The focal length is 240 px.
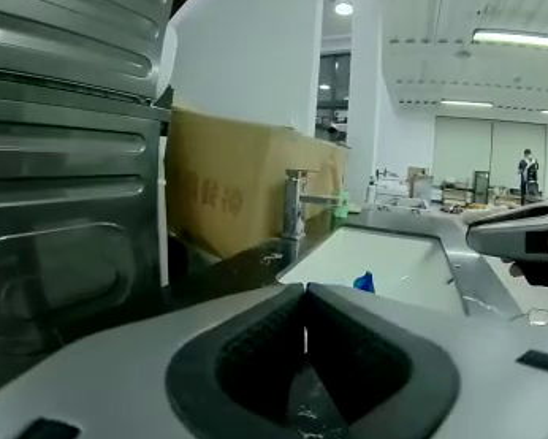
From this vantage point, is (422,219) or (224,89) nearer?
(422,219)

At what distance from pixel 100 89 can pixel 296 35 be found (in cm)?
111.1

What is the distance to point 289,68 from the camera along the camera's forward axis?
112.1 cm

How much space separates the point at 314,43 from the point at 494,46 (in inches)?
127.64

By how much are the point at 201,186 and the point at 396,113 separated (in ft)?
17.604

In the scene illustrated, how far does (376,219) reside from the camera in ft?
2.711

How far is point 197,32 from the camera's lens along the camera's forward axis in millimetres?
1366

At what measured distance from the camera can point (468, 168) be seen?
4230 millimetres

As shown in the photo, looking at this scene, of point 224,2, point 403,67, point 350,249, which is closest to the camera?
point 350,249

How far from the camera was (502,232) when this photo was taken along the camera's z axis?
0.159m

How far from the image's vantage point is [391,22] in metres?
2.165

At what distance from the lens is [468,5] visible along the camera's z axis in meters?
1.396

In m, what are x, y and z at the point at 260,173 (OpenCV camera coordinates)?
(-0.038, -0.123, 0.642)

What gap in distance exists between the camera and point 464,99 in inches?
138.22

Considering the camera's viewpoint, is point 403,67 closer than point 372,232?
No

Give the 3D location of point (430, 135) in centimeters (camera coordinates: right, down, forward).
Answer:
(342.0, -172.7, 434.3)

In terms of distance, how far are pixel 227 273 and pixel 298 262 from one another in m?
0.154

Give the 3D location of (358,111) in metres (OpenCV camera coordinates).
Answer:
(0.692, -0.868, 1.733)

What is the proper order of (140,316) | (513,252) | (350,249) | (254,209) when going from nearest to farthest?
(513,252) → (140,316) → (350,249) → (254,209)

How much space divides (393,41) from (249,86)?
299.9cm

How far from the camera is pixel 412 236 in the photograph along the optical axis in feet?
2.188

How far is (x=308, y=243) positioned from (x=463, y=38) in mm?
3691

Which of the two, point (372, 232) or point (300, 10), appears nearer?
point (372, 232)
